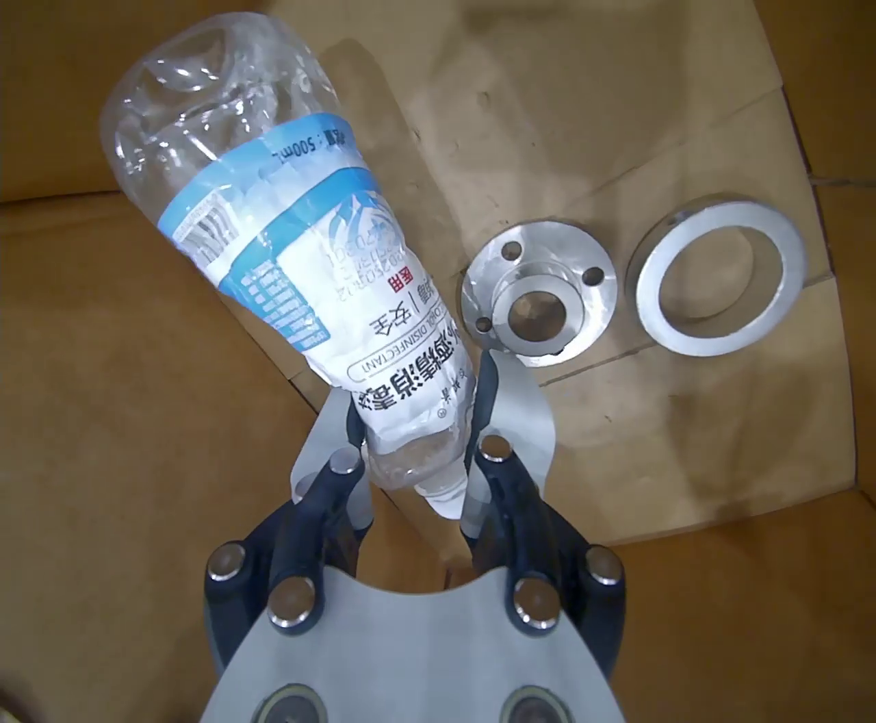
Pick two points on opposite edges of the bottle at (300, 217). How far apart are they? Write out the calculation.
Real size ≈ 11.7 cm
Edge pixels: (154, 49), (468, 410)
Size in the image = √((468 − 154)² + (410 − 49)²) = 478 px
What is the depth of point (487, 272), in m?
0.130
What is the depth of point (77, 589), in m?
0.091
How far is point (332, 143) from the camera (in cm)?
7.9
